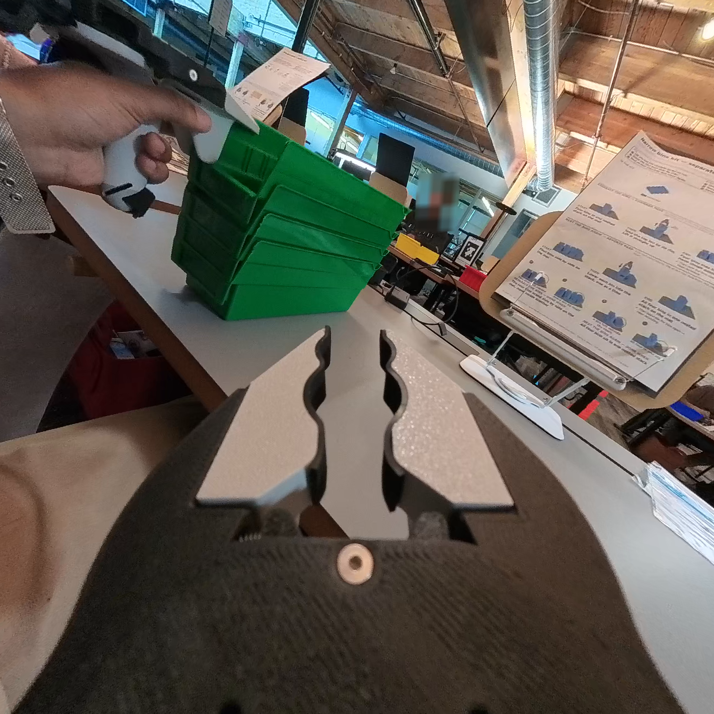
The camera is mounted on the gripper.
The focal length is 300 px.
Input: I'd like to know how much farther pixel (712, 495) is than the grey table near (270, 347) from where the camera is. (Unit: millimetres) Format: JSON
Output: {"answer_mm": 3021}
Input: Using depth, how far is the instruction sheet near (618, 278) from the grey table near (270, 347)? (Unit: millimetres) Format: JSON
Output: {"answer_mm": 571}
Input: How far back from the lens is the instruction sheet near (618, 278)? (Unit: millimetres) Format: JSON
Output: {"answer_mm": 500}
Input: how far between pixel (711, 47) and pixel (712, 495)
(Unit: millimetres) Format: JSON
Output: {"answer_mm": 4480}
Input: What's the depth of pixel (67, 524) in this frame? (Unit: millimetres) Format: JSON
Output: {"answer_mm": 208}
